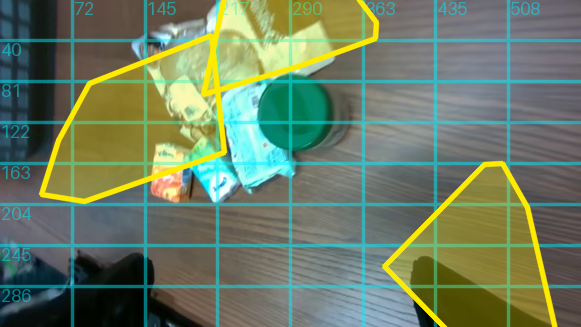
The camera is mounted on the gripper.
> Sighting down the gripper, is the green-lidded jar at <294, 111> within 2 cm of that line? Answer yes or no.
Yes
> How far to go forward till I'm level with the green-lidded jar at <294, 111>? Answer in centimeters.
17.6 cm
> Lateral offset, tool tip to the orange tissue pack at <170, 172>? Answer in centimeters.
16.4 cm left
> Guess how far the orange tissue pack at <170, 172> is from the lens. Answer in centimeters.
40.3 cm
